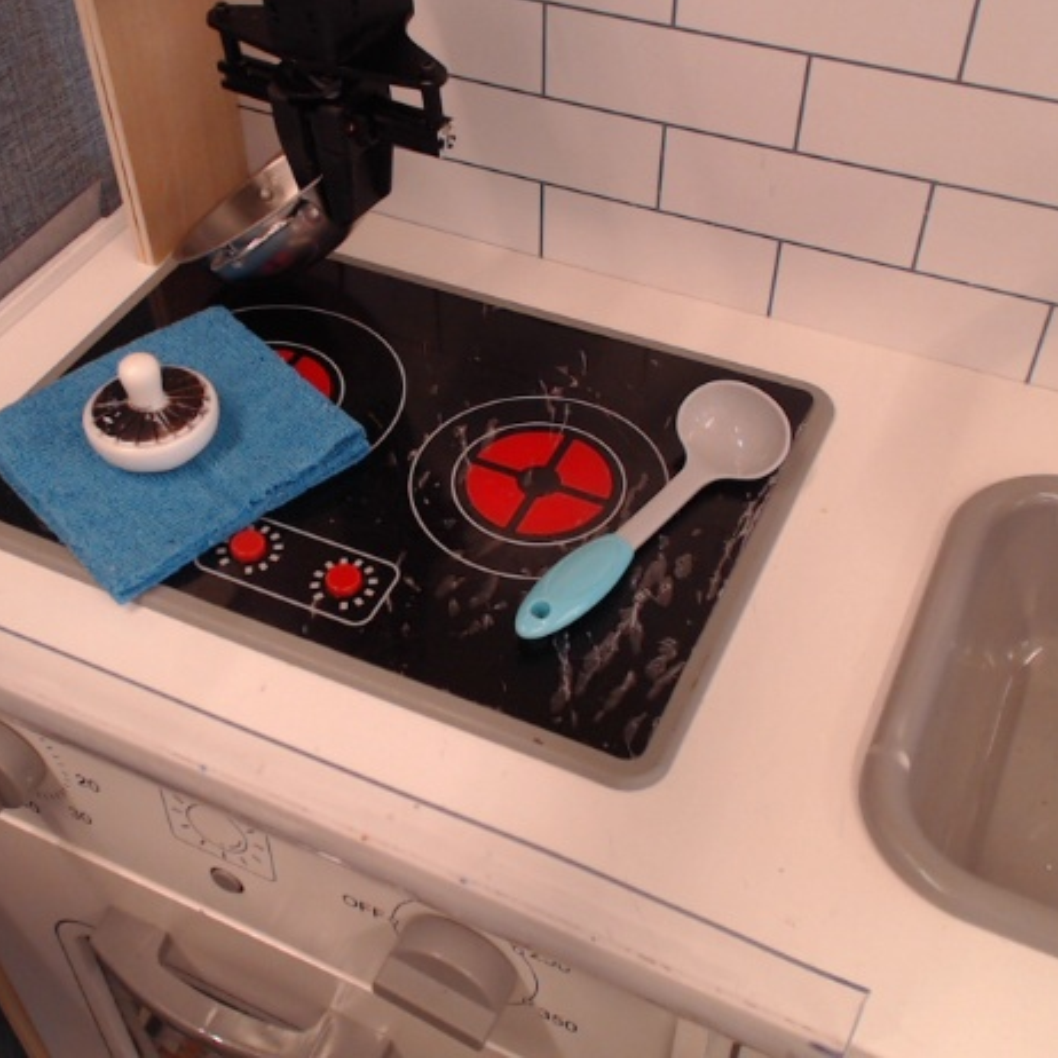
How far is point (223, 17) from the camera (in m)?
0.496
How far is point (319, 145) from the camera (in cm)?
50.5
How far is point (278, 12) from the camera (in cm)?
46.4
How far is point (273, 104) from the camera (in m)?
0.491
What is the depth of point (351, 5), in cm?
46.1
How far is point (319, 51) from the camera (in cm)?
46.4
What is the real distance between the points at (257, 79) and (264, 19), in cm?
2.1
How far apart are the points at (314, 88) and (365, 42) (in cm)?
2.8
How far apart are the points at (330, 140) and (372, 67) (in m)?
0.034
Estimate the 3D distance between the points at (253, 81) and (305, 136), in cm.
3.1
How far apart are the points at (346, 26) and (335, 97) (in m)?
0.025
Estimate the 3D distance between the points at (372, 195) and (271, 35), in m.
0.068
